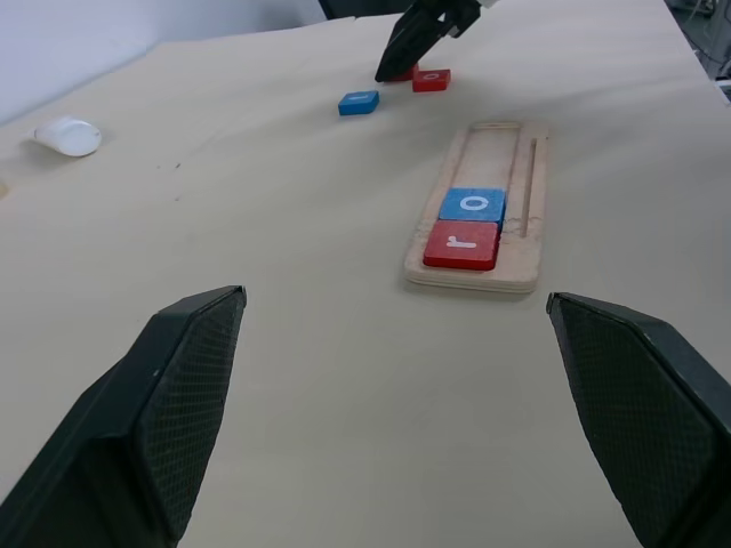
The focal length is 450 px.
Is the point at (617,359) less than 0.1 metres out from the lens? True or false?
True.

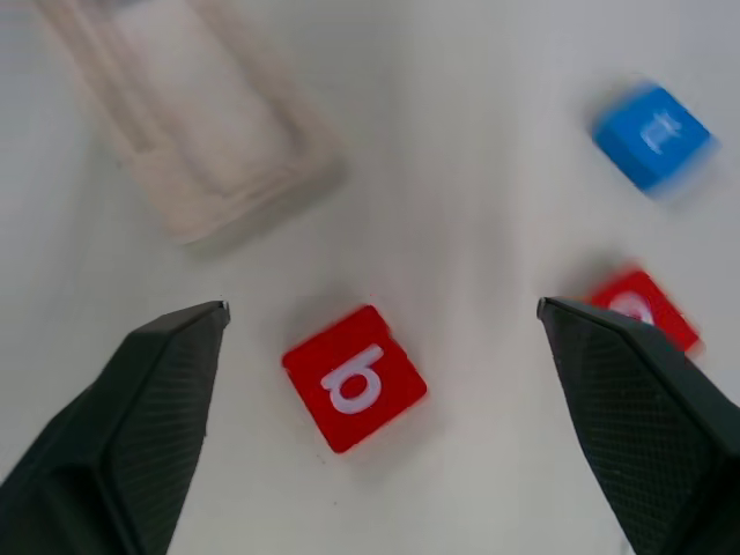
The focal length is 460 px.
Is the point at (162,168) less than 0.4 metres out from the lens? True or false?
True.

